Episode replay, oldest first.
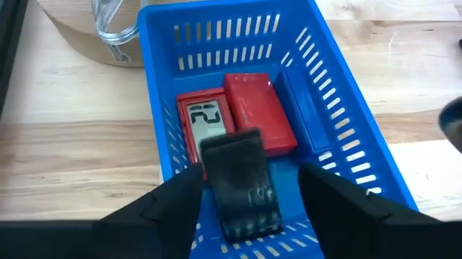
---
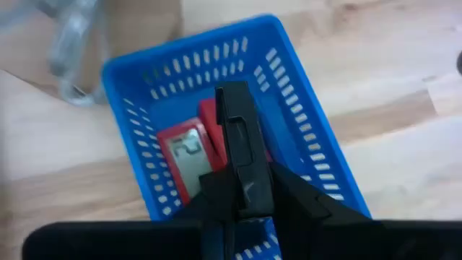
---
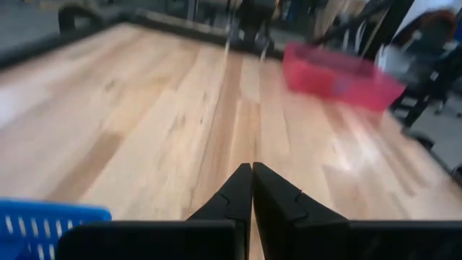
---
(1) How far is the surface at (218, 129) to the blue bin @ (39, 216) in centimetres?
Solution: approx. 23.9 cm
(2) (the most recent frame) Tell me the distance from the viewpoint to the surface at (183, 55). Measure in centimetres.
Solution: approx. 57.6 cm
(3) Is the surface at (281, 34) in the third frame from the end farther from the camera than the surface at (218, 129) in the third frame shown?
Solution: no
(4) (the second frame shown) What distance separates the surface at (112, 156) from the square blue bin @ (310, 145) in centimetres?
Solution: approx. 14.6 cm
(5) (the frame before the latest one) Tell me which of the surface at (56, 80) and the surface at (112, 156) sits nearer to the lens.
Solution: the surface at (56, 80)
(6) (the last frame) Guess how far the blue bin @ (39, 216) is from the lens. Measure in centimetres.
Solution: approx. 14.7 cm
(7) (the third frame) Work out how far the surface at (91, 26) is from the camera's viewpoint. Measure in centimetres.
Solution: approx. 56.0 cm
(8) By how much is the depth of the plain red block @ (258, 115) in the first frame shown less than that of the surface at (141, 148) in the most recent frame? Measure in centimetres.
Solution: 13.0 cm
